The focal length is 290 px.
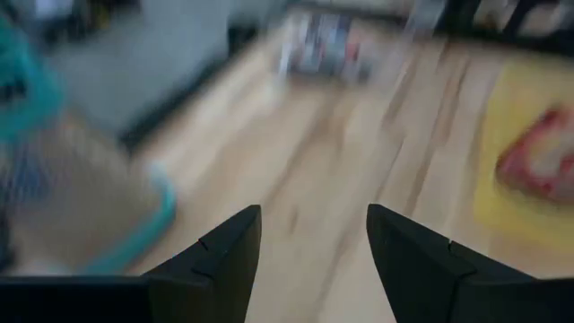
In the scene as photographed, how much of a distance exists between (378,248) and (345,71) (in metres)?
0.46

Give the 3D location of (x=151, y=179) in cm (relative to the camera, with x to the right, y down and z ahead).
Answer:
(-17.8, 2.0, 37.1)

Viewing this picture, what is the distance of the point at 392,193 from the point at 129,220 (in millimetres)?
319

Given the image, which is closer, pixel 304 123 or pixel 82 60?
pixel 304 123

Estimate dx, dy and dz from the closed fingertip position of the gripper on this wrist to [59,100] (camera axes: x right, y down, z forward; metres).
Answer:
(-0.189, -0.069, 0.114)

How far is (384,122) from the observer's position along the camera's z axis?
1.473 ft

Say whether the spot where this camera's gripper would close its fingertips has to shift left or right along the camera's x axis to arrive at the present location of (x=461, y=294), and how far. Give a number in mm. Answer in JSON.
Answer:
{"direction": "right", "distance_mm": 24}

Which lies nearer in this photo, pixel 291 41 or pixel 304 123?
pixel 304 123

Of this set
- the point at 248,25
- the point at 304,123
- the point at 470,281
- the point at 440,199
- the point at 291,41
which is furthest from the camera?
the point at 248,25

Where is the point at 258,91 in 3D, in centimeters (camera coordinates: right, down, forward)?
(-5.5, -12.8, 51.5)

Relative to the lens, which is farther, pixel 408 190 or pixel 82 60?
pixel 82 60

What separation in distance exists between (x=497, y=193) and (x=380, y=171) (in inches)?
5.63

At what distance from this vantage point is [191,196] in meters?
0.40

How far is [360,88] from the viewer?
19.71 inches

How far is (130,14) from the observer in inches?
109.38

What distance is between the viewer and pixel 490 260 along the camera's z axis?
0.06m

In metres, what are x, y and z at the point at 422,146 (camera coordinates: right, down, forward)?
(0.191, -0.025, 0.416)

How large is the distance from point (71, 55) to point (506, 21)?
118.14 inches

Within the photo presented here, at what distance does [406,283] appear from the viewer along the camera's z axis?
0.256 feet

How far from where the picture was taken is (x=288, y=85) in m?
0.52

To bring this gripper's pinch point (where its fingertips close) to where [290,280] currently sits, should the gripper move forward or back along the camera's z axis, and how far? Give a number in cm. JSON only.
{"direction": "forward", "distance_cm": 21.0}

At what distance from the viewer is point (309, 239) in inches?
13.63

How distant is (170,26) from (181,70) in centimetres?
70.1

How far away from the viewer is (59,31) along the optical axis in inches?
99.77

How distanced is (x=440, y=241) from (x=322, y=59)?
18.70 inches

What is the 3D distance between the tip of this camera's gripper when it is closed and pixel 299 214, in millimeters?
260

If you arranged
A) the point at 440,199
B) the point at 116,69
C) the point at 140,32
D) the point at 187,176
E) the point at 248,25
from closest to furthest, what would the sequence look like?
the point at 440,199 < the point at 187,176 < the point at 248,25 < the point at 116,69 < the point at 140,32
